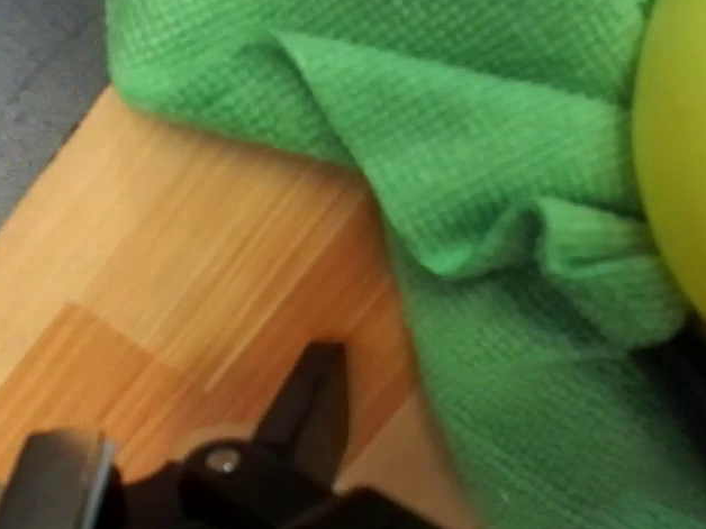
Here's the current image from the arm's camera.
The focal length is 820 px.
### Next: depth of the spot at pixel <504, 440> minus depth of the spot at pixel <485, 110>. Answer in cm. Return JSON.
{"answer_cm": 2.1}

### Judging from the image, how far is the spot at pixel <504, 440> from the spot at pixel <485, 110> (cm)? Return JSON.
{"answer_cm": 6.2}

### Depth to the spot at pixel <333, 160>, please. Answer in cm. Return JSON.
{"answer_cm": 14.3}

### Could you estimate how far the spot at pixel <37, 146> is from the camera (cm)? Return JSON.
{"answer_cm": 68.5}

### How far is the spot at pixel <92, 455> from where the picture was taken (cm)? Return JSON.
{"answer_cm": 11.1}

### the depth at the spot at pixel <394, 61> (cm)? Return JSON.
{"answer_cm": 13.2}

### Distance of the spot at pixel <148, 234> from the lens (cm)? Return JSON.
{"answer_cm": 14.9}

